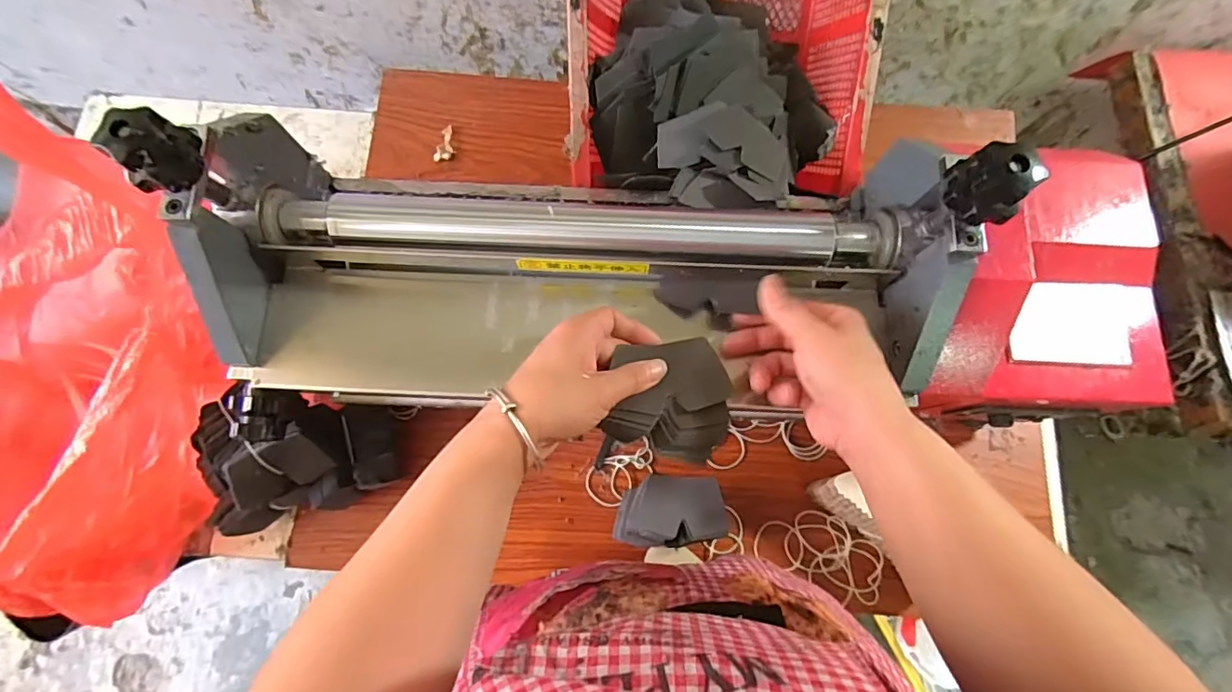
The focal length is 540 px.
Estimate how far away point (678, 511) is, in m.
0.513
